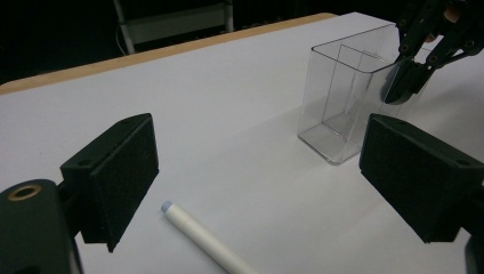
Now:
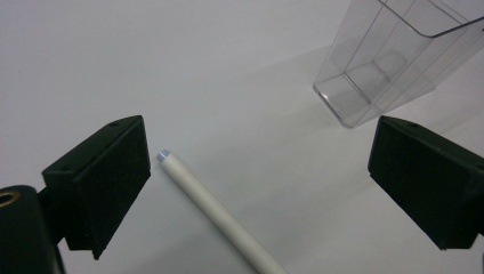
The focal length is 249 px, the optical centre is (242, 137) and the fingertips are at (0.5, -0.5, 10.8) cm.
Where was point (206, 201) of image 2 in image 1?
[208, 241]
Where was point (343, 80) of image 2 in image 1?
[323, 128]
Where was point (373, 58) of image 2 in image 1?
[344, 109]
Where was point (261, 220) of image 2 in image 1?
[262, 255]
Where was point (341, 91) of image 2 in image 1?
[323, 137]
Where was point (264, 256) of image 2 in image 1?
out of view
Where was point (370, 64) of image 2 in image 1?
[342, 114]
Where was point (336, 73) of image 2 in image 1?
[315, 124]
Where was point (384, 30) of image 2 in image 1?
[344, 84]
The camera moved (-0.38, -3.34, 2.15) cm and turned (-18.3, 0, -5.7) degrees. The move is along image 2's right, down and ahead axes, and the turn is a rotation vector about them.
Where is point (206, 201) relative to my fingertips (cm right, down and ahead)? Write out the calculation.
In image 1: (208, 241)
Lens distortion: small
Without the rotation = (208, 241) rotated by (18.3, 0, 5.7) degrees = (205, 153)
Shift in y = 153 − 201 = -48 px
Pixels from centre = 153 − 137 = 16 px
Depth = (focal length × move down − pixels from centre × move ahead) / shift = (249 × (-3.34) − 16 × 2.15) / (-48) = (-831.66 − 34.4) / (-48) = -866.06 / (-48) = 18.0 cm
Right of the camera = (x − centre x) × depth / focal length = (206 − 242) × 18.0 / 249 = -2.6 cm
Down from the camera = (y − centre y) × depth / focal length = (201 − 137) × 18.0 / 249 = 4.6 cm
From the fingertips = (right, down, depth) − fingertips = (-2.6, 4.6, 18.0) − (0.5, -0.5, 10.8) = (-3.1, 5.1, 7.2) cm
Between the fingers? no
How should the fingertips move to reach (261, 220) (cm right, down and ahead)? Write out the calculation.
In image 1: (262, 255)
Lens distortion: small
Without the rotation = (262, 255) rotated by (18.3, 0, 5.7) degrees = (253, 169)
Shift in y = 169 − 220 = -51 px
Pixels from centre = 169 − 137 = 32 px
Depth = (focal length × move down − pixels from centre × move ahead) / shift = (249 × (-3.34) − 32 × 2.15) / (-51) = (-831.66 − 68.8) / (-51) = -900.46 / (-51) = 17.7 cm
Right of the camera = (x − centre x) × depth / focal length = (261 − 242) × 17.7 / 249 = 1.4 cm
Down from the camera = (y − centre y) × depth / focal length = (220 − 137) × 17.7 / 249 = 5.9 cm
From the fingertips = (right, down, depth) − fingertips = (1.4, 5.9, 17.7) − (0.5, -0.5, 10.8) = (0.9, 6.4, 6.9) cm
Between the fingers? no
